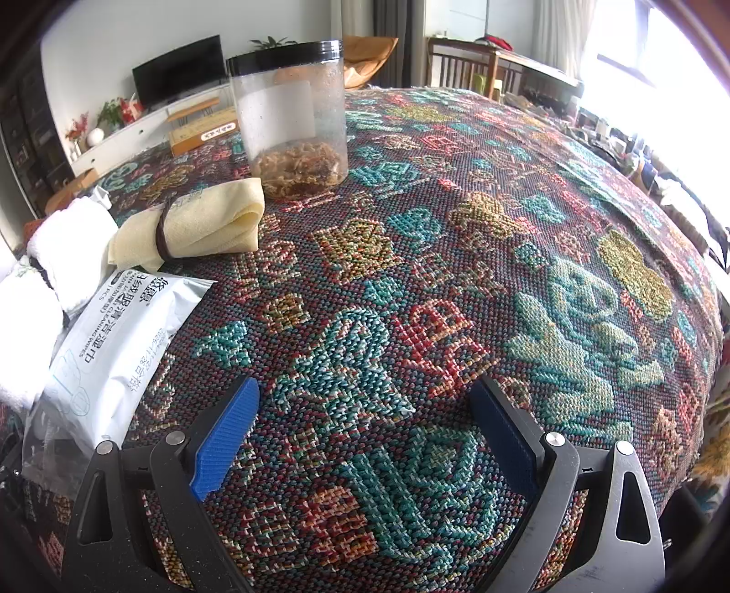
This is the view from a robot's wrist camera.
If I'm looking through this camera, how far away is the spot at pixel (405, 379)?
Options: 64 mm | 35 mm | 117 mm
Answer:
117 mm
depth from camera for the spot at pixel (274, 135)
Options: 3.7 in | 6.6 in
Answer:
6.6 in
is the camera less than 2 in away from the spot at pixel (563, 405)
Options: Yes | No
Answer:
No
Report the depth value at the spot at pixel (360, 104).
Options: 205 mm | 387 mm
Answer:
387 mm
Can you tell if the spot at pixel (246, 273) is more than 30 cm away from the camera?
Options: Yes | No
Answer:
No
